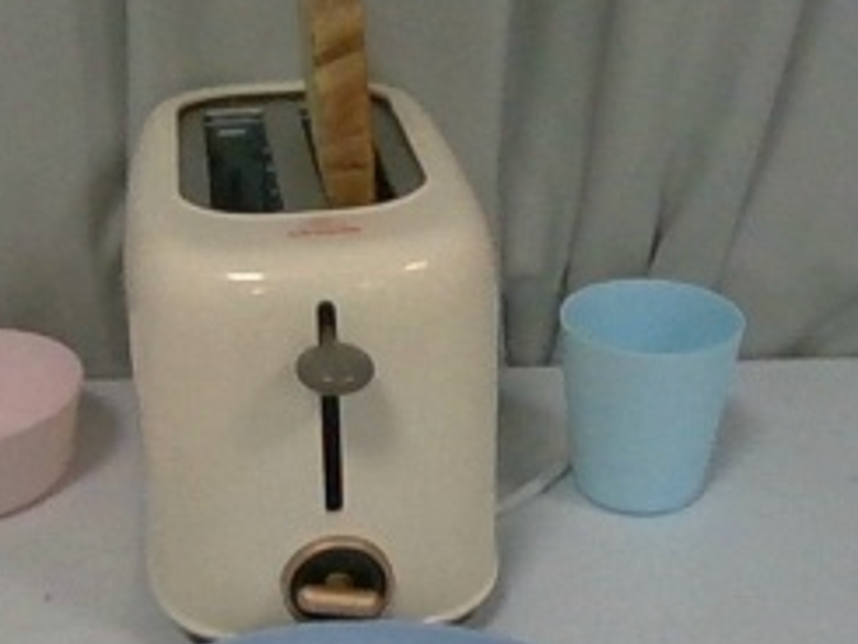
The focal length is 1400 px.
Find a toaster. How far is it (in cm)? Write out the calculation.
Pixel: (316, 341)
Edges: (135, 367), (499, 344)
Size in the image = sqrt((499 - 135)**2 + (367 - 344)**2) = 365 px
Actual size ~ 12.5 cm
Depth = focal length * actual size / size in the image = 1400 * 12.5 / 365 = 47.9 cm
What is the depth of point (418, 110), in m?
0.59
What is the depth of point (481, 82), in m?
0.61
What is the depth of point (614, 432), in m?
0.59
